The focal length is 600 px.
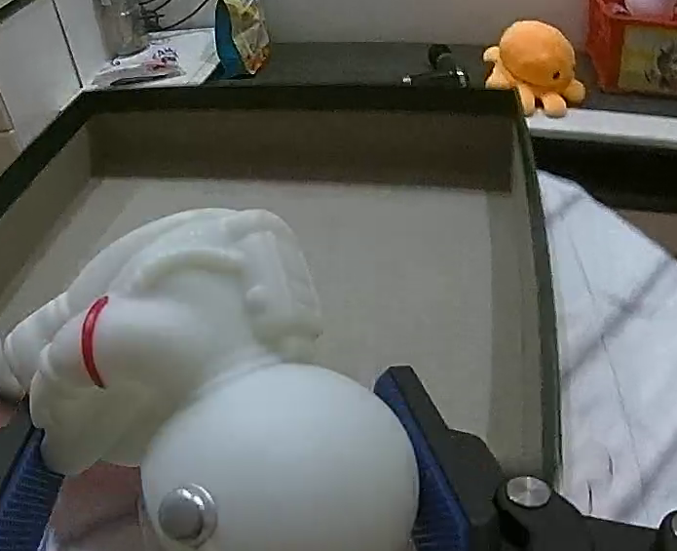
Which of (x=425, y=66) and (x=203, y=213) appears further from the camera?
(x=425, y=66)

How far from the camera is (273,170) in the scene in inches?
14.07

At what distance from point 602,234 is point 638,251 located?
2.2 centimetres

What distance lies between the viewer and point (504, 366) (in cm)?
24.4

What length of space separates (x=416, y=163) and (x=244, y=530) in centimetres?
29.0

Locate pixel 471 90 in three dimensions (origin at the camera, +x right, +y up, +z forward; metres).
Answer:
(0.077, 0.100, 0.317)

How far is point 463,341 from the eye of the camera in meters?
0.26

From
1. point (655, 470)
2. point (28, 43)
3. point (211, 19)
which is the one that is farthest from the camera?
point (211, 19)

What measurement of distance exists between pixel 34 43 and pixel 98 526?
3.619ft

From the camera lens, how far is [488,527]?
74 millimetres

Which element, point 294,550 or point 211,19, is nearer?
point 294,550

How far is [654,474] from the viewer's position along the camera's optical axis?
199 millimetres

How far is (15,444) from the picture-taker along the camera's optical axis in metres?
0.08

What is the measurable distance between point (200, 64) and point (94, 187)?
35.22 inches

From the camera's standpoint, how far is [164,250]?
0.294 ft

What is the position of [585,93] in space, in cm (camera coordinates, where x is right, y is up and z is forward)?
(47.9, 32.6, 103.1)

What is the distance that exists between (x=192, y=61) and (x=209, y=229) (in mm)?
1214

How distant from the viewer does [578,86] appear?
100.3 centimetres

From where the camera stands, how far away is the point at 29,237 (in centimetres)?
31.1

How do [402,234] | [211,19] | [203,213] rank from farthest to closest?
1. [211,19]
2. [402,234]
3. [203,213]

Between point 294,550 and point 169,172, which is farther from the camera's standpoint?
point 169,172

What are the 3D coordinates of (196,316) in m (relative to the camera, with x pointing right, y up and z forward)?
(-0.021, -0.006, 0.088)

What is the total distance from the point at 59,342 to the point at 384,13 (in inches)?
51.30
